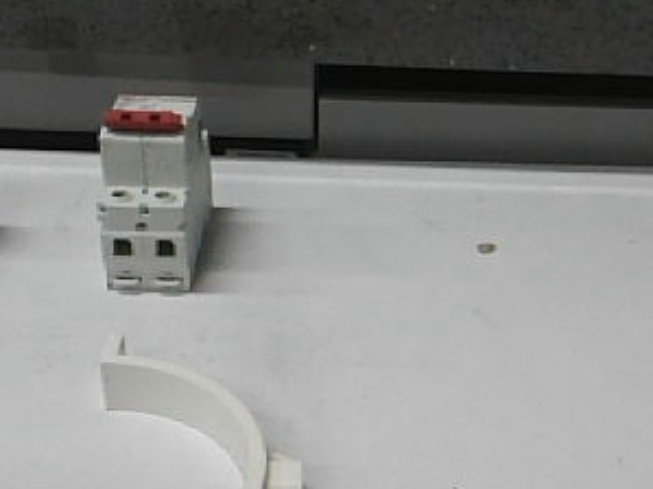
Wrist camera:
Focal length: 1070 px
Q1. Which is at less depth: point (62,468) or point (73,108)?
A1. point (62,468)

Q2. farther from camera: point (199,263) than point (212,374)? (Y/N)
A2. Y

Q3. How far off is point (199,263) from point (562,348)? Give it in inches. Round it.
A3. around 7 inches

